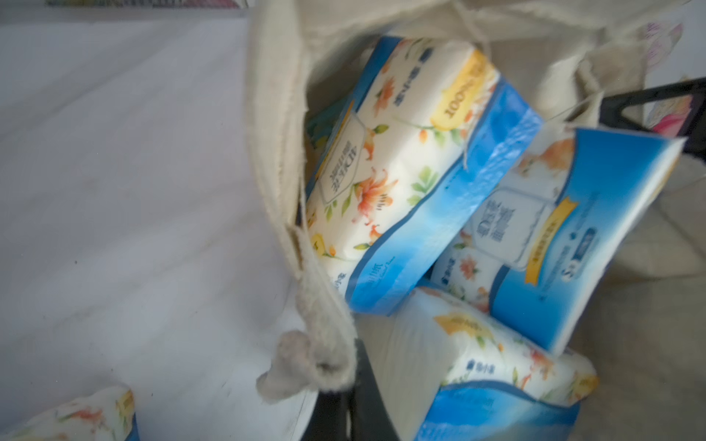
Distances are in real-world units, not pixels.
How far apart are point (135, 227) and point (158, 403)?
0.129 meters

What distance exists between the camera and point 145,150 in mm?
226

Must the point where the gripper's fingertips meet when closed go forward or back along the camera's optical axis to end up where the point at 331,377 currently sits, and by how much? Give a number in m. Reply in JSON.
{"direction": "back", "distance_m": 0.026}

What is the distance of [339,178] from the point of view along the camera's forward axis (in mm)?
119

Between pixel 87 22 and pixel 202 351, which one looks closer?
pixel 202 351

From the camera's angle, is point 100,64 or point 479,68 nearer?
point 479,68

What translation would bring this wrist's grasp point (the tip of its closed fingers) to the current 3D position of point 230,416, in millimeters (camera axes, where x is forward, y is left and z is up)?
(109, 98, -105)

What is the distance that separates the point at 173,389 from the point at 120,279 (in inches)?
3.53

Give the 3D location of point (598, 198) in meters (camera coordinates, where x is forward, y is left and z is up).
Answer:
(0.120, -0.120, 0.007)

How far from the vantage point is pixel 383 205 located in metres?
0.110

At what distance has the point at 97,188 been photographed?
0.201 meters

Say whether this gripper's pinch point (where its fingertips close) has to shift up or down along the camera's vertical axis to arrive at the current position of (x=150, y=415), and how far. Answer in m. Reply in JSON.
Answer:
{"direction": "down", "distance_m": 0.087}

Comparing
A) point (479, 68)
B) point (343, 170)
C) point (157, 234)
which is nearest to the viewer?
point (479, 68)

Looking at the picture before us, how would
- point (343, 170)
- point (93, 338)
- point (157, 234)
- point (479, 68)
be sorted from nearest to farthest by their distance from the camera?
point (479, 68), point (343, 170), point (93, 338), point (157, 234)

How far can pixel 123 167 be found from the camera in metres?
0.214

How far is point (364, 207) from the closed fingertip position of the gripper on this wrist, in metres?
0.056

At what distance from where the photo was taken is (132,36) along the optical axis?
0.249 meters

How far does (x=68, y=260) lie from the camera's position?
0.181 metres

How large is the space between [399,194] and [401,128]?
0.026m

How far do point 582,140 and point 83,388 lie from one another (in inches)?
13.26

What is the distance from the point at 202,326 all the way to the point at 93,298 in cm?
7.6

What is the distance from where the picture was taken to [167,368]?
19.2cm

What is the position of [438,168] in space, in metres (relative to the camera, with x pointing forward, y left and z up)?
(0.106, -0.038, 0.019)

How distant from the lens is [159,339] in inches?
7.65

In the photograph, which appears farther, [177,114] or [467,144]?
[177,114]

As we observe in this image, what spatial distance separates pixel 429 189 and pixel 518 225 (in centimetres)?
7.1

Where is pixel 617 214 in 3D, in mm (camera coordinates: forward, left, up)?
(115, -124, 0)
